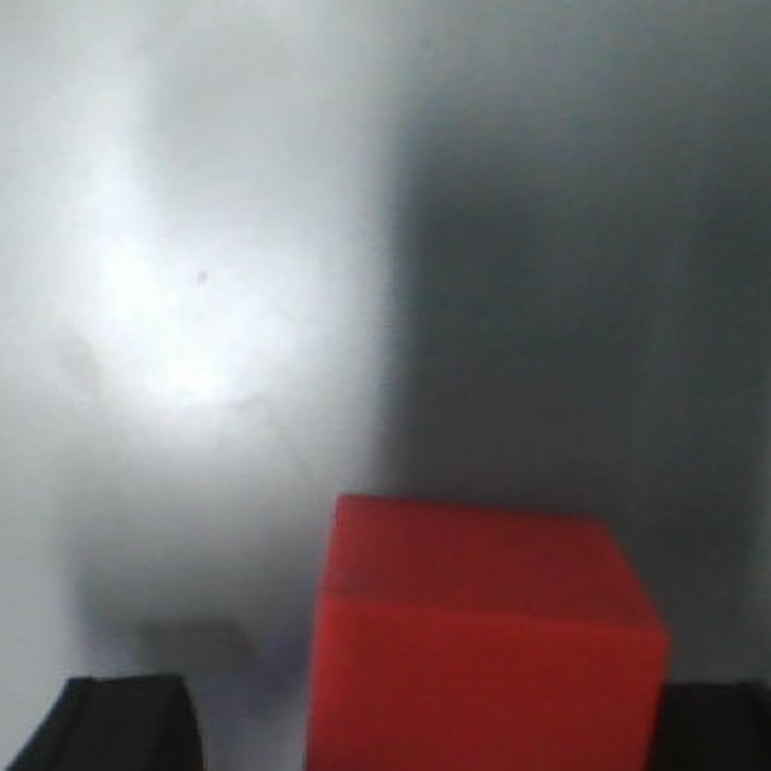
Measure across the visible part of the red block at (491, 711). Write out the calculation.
Actual size ≈ 3.4 cm
Edge pixels: (314, 695), (651, 726)
Size in pixels = √((651 − 314)² + (726 − 695)²) = 338 px
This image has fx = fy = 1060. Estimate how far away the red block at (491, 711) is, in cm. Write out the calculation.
Distance = focal length × actual size / size in pixels = 1060 × 3.4 / 338 = 10.7 cm
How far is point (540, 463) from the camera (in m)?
0.136
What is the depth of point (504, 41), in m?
0.122
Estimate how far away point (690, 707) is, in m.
0.110
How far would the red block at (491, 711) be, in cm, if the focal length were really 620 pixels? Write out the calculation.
Distance = focal length × actual size / size in pixels = 620 × 3.4 / 338 = 6.2 cm
